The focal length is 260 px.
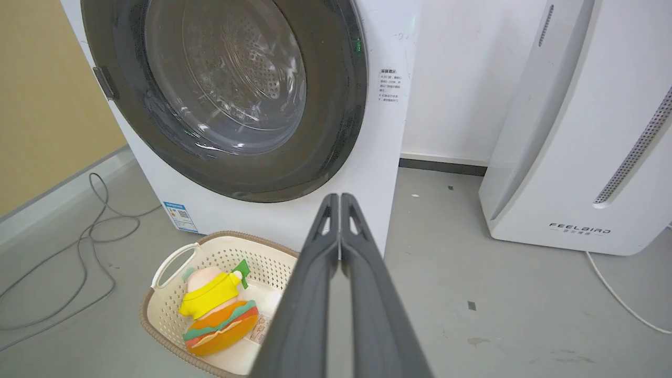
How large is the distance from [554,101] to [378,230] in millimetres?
436

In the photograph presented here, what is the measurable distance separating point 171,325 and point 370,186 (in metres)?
0.469

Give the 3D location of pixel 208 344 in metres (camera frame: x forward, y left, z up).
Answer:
(0.474, 0.235, -0.296)

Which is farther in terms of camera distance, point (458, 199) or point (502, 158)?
point (458, 199)

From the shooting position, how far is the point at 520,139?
0.605 metres

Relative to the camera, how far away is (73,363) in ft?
1.649

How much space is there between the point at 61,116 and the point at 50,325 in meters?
0.716

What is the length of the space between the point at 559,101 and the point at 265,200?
61.6 cm

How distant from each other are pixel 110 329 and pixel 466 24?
1187mm

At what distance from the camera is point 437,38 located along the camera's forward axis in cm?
75.1

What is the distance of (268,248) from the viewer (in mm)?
562

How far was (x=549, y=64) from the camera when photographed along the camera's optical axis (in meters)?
0.503

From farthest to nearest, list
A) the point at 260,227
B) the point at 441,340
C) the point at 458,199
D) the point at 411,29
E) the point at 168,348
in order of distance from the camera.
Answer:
the point at 458,199, the point at 260,227, the point at 441,340, the point at 168,348, the point at 411,29

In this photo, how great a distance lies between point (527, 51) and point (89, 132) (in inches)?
60.12

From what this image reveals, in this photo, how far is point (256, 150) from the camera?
20.38 inches

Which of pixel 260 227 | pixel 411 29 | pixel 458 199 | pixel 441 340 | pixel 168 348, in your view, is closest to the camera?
pixel 411 29

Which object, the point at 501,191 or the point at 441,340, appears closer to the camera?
the point at 441,340

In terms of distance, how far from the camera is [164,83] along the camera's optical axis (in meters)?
0.484

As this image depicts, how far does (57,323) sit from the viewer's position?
0.571 metres

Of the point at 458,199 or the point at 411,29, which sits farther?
the point at 458,199

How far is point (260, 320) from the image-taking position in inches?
22.10

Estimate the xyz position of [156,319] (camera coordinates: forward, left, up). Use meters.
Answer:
(0.455, 0.321, -0.241)

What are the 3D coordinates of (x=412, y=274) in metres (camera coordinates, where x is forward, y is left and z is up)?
(0.660, -0.201, -0.227)
